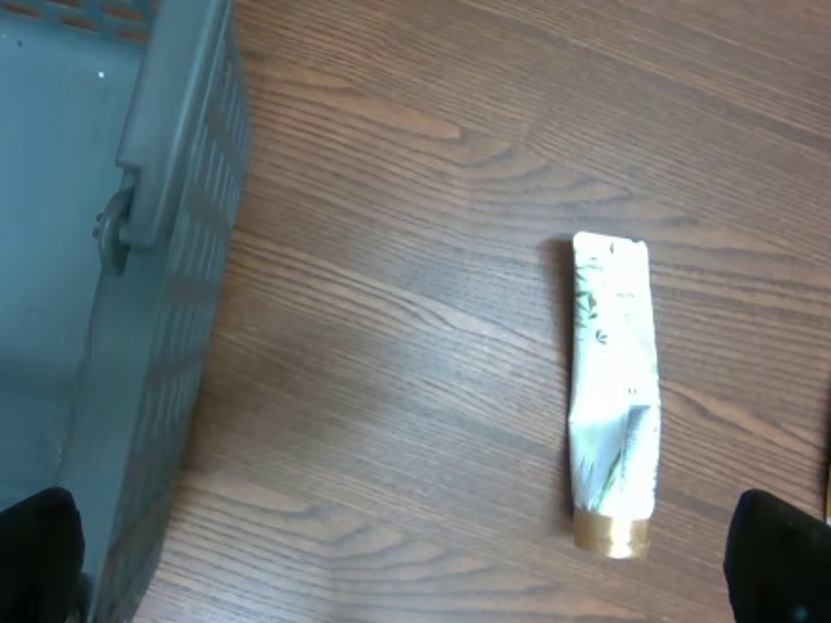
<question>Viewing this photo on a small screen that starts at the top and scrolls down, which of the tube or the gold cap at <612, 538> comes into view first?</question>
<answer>The tube</answer>
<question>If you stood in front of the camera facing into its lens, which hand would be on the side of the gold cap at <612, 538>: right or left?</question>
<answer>Left</answer>
